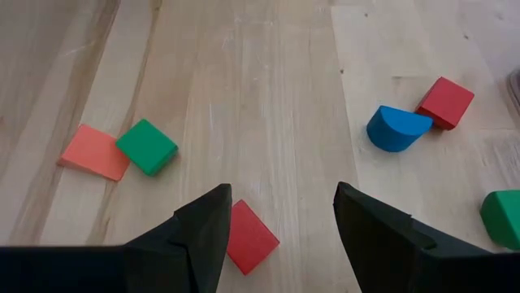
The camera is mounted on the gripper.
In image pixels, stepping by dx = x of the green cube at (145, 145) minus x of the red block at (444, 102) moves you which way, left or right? left
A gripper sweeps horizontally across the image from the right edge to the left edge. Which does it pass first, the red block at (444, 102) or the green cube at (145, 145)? the red block
